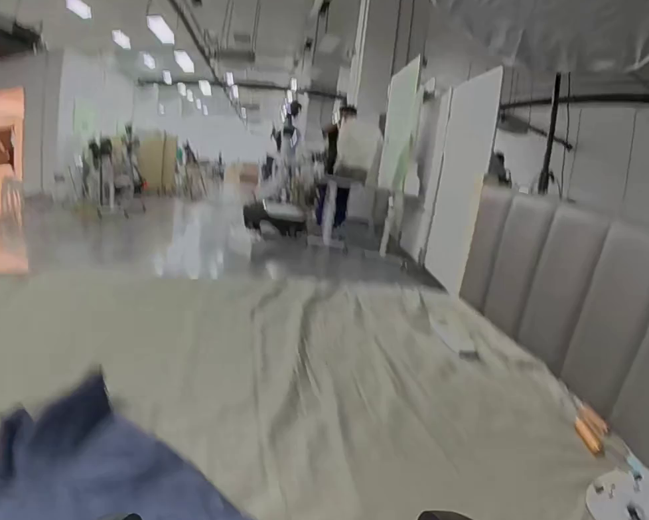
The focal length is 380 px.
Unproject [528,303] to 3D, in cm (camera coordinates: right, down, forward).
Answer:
(46.8, 7.5, 78.8)

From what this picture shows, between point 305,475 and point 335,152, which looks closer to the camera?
point 305,475

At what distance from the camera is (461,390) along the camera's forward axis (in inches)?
22.32

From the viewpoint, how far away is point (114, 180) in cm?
548.4

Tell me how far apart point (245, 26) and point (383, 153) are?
15.649 ft

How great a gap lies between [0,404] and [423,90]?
14.258ft

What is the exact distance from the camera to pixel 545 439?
460 millimetres

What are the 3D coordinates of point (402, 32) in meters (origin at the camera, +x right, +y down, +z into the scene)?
(1.308, -3.754, 5.494)

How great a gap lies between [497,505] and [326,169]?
4110 millimetres

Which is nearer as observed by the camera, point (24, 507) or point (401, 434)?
point (24, 507)

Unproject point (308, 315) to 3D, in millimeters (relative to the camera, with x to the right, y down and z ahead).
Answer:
(-32, 114, 781)

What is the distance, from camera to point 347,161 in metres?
4.257

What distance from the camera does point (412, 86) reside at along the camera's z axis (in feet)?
12.280

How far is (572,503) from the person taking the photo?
33.6 centimetres

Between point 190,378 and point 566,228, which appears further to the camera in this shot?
point 566,228

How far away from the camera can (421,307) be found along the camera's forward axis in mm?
946

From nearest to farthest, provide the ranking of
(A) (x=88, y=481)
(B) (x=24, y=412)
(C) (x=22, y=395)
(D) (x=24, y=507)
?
(D) (x=24, y=507) → (A) (x=88, y=481) → (B) (x=24, y=412) → (C) (x=22, y=395)

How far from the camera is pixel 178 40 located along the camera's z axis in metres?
6.492

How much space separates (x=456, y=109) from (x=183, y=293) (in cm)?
308.7

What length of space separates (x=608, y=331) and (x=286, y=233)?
146.51 inches

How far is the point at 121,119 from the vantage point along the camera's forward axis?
255.88 inches

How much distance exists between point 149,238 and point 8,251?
60.55 inches

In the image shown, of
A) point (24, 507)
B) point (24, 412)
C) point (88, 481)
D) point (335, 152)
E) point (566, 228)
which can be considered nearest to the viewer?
point (24, 507)
